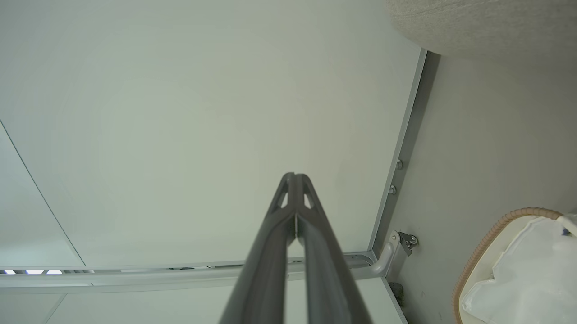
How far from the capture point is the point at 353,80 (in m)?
0.612

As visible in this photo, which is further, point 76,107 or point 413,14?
point 76,107

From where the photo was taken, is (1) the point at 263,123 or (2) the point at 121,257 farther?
(2) the point at 121,257

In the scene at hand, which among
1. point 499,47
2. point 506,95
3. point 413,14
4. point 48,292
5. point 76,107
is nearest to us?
point 499,47

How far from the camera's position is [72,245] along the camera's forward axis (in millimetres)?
765

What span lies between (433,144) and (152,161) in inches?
33.36

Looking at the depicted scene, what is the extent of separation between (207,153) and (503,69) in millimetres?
752

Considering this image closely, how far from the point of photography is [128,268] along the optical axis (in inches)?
33.54

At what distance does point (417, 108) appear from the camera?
28.65 inches

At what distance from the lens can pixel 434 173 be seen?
25.77 inches

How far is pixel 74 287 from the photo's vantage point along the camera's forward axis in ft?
2.390

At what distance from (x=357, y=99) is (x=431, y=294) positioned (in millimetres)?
643

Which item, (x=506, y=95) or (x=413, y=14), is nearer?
(x=413, y=14)

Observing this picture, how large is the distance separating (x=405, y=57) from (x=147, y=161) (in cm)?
79.8

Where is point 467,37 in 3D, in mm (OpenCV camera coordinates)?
(179, -124, 212)

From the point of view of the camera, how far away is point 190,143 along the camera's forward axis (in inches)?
25.49

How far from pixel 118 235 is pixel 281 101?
2.463 ft

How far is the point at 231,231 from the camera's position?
81.7 cm

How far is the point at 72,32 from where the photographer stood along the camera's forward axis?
0.487 metres

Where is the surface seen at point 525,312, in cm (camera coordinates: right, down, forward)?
(40.3, 25.8, 34.5)

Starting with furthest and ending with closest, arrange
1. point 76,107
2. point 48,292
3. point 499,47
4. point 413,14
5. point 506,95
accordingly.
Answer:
1. point 48,292
2. point 76,107
3. point 506,95
4. point 413,14
5. point 499,47

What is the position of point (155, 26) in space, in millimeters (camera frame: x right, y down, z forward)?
(-318, -323, 512)

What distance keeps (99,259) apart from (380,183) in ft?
3.585
